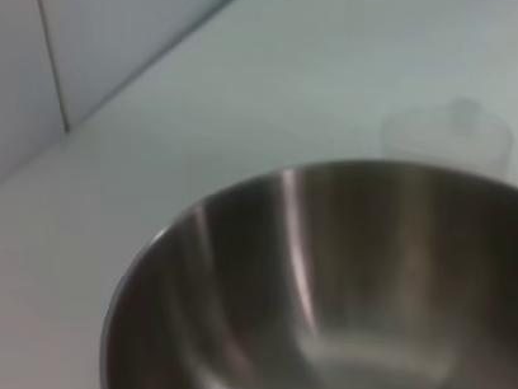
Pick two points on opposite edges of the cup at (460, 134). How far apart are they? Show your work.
Physical size ≈ 8.7 cm
Opposite edges: (385, 120), (512, 144)
Apparent size = sqrt((512 - 385)^2 + (144 - 120)^2) = 129 px
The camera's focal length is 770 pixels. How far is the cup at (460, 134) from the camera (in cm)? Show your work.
Depth = focal length * physical size / apparent size = 770 * 8.7 / 129 = 51.9 cm
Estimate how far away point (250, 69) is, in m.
0.651
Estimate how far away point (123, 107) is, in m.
0.615
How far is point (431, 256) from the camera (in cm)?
38.6
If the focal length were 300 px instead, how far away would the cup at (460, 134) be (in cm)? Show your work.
Depth = focal length * physical size / apparent size = 300 * 8.7 / 129 = 20.2 cm
